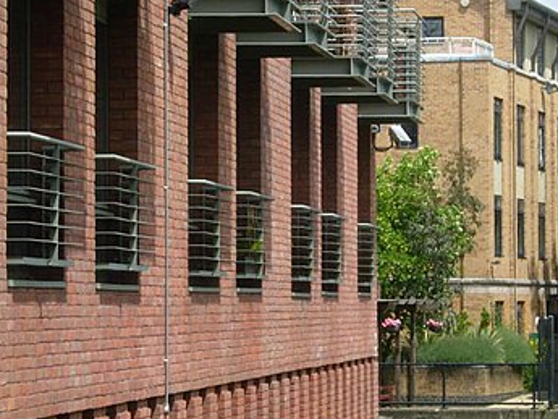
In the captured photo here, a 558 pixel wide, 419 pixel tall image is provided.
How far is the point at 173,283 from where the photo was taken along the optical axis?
20954mm

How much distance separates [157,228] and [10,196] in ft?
13.4

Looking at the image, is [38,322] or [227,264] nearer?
[38,322]

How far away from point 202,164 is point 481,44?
5652cm

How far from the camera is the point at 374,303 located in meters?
34.8

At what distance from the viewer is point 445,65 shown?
260 ft

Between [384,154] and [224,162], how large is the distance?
5076cm

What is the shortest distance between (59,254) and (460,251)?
170ft

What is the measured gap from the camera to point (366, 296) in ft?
112

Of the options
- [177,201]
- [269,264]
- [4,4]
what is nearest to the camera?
[4,4]

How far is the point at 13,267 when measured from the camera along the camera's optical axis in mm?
16600

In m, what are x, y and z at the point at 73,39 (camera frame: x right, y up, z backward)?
(-1.55, 1.28, -17.54)

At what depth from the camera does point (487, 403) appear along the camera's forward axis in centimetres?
6508

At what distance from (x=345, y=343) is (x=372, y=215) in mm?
4155

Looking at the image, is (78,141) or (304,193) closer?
(78,141)

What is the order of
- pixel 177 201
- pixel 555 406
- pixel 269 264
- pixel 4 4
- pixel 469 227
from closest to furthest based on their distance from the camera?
pixel 4 4
pixel 177 201
pixel 269 264
pixel 555 406
pixel 469 227

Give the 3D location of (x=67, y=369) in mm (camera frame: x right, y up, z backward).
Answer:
(-1558, -1177, -17211)

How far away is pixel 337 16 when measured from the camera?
92.2 ft

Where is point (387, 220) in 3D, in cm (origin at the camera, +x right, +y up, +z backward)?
(314, -33, -6712)

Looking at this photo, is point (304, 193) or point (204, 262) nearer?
point (204, 262)

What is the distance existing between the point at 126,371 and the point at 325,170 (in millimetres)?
12605

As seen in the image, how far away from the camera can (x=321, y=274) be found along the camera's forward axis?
1178 inches

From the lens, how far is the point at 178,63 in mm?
21236
